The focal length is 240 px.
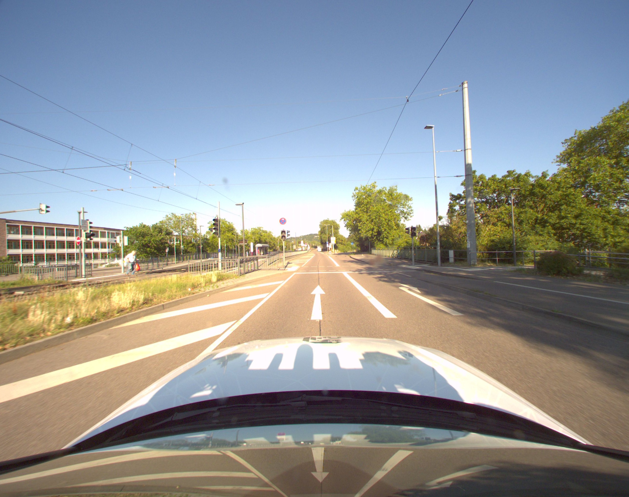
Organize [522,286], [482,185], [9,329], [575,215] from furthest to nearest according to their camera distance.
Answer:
[482,185] > [575,215] > [522,286] > [9,329]

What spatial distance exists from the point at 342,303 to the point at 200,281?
6299 mm

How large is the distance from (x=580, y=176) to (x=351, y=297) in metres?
36.2

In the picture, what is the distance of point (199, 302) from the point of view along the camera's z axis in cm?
695

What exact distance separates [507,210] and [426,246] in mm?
6906

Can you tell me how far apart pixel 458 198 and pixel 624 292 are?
72.9 feet

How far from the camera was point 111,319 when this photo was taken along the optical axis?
15.9ft

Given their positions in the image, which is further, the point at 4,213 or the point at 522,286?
the point at 4,213

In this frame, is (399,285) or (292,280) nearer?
(399,285)

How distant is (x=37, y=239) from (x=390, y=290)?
4296 inches

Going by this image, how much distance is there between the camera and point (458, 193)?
83.4ft

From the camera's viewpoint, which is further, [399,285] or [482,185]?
[482,185]

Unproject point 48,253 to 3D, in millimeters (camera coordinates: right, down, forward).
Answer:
(-85550, 1971, 74343)

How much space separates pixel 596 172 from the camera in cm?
2235

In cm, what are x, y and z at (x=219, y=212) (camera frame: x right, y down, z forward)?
(-636, -215, 1497)

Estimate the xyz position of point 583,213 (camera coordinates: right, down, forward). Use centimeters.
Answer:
(2047, -255, 1822)

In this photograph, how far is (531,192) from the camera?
20.2 meters

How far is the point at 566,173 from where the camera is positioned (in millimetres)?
24028

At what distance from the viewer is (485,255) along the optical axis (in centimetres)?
1594

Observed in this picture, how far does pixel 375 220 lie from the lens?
42864mm

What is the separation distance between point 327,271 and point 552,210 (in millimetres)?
21640

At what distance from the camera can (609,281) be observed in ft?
24.5

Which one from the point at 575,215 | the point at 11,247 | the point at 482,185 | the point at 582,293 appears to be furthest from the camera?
the point at 11,247
